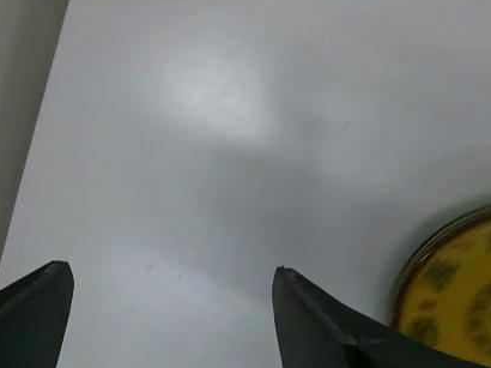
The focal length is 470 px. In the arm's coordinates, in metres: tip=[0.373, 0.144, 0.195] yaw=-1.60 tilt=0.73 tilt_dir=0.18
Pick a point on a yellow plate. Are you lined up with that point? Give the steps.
Yellow plate: pixel (482, 294)
Going straight down, the gripper lands at: (227, 203)
Error right in the picture ~ 0.159 m
Error up in the picture ~ -0.048 m
Picture right, in the arm's axes = (cos(yaw), sin(yaw)) = (cos(-1.60), sin(-1.60)) = (-0.029, -1.000)
Picture up, in the arm's axes = (-sin(yaw), cos(yaw)) = (1.000, -0.029)
Move = error right * picture right + error up * picture up = 0.159 * (-0.029, -1.000) + (-0.048) * (1.000, -0.029) = (-0.053, -0.158) m
Goal = tip + move = (0.373, 0.144) + (-0.053, -0.158) = (0.320, -0.014) m
Length of the move = sqrt((-0.053)**2 + (-0.158)**2) = 0.167 m
Lined up (within 0.02 m)? 0.167 >= 0.02, so no
